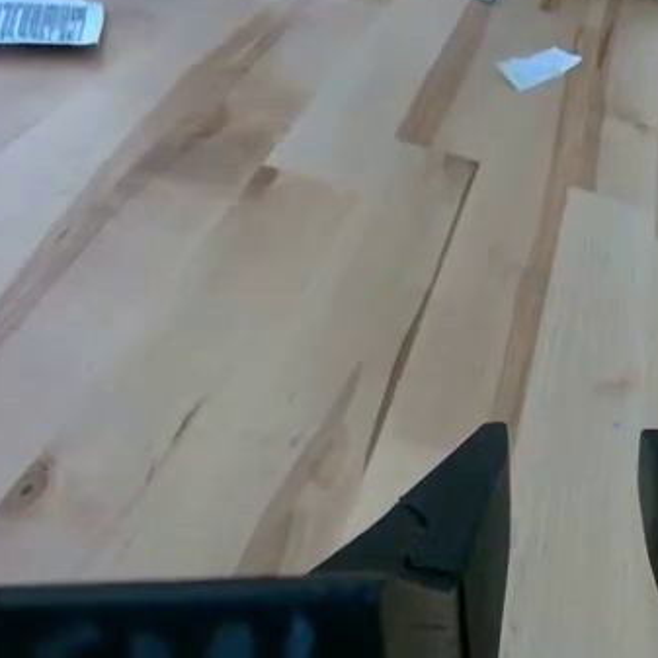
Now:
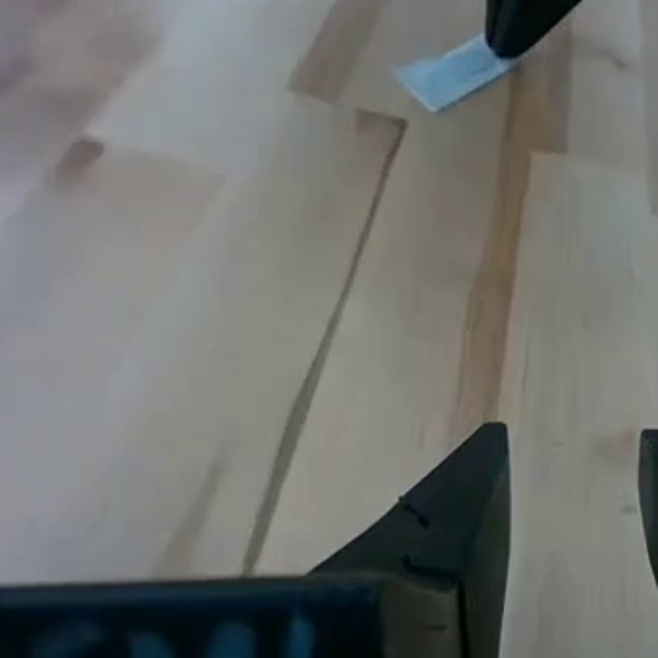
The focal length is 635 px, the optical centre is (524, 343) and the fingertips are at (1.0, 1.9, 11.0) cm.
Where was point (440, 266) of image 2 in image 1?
[495, 272]
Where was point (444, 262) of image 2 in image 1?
[498, 269]
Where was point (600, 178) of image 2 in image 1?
[619, 211]
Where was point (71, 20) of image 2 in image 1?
[251, 83]
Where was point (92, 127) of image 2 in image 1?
[270, 159]
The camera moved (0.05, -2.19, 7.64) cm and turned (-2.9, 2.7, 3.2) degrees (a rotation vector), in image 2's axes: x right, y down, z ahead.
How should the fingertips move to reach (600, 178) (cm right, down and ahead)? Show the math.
In image 1: (619, 211)
Lens distortion: small
Without the rotation = (619, 211) rotated by (2.9, -2.7, -3.2) degrees = (581, 174)
Parallax in x = 581 - 600 = -19 px
Pixels from centre = 581 - 524 = 57 px
Depth = (focal length * move right - pixels from centre * move ahead) / parallax = (635 * 0.05 - 57 * 7.64) / (-19) = (31.75 - 435.48) / (-19) = -403.73 / (-19) = 21.2 cm
Right of the camera = (x - centre x) * depth / focal length = (600 - 524) * 21.2 / 635 = 2.5 cm
Down from the camera = (y - centre y) * depth / focal length = (178 - 343) * 21.2 / 635 = -5.5 cm
From the fingertips = (right, down, depth) - fingertips = (2.5, -5.5, 21.2) - (1.0, 1.9, 11.0) = (1.5, -7.4, 10.2) cm
Between the fingers? no
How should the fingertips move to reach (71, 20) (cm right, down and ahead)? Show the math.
In image 1: (251, 83)
Lens distortion: small
Without the rotation = (251, 83) rotated by (2.9, -2.7, -3.2) degrees = (192, 56)
Parallax in x = 192 - 71 = 121 px
Pixels from centre = 192 - 524 = -332 px
Depth = (focal length * move right - pixels from centre * move ahead) / parallax = (635 * 0.05 - (-332) * 7.64) / 121 = (31.75 - (-2536.48)) / 121 = 2568.23 / 121 = 21.2 cm
Right of the camera: about -15.4 cm
Down from the camera: about -10.9 cm
From the fingertips = (right, down, depth) - fingertips = (-15.4, -10.9, 21.2) - (1.0, 1.9, 11.0) = (-16.4, -12.8, 10.2) cm
Between the fingers? no
